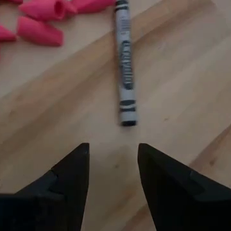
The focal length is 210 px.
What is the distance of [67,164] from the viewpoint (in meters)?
0.077

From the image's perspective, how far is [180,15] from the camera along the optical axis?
0.143m

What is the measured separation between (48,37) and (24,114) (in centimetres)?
4.3

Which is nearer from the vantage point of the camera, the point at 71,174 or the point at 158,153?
the point at 71,174

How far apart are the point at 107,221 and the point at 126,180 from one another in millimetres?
24

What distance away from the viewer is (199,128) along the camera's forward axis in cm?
13.5

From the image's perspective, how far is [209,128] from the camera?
137 mm

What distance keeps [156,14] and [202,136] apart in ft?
0.273

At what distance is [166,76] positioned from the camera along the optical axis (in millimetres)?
133

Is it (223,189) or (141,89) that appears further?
(141,89)

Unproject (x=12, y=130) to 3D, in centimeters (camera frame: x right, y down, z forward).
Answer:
(-5.3, 0.8, 10.2)

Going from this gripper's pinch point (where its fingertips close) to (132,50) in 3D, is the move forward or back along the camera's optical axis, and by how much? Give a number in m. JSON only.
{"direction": "forward", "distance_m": 0.019}

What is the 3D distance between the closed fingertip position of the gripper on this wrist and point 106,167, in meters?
0.010

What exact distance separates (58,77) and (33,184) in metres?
0.067

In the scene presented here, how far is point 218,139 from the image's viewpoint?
0.138 metres

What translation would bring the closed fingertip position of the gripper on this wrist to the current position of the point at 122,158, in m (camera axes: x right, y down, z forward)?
(0.004, 0.004, 0.007)

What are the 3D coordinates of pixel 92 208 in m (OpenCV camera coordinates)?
(-0.012, 0.049, 0.108)

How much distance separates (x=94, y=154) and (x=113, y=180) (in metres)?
0.018

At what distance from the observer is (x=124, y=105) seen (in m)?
0.120

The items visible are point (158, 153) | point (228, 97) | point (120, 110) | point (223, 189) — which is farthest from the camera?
point (228, 97)

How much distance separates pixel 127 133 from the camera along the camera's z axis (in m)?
0.120

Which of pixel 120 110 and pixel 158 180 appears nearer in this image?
pixel 158 180

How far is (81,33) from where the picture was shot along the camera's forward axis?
0.120m

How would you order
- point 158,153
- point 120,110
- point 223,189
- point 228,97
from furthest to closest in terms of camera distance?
point 228,97 > point 120,110 > point 158,153 > point 223,189

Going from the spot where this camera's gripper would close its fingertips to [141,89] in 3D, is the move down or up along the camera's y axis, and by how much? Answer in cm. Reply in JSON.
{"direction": "up", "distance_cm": 3.6}

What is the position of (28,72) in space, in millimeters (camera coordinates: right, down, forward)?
(-47, -23, 108)
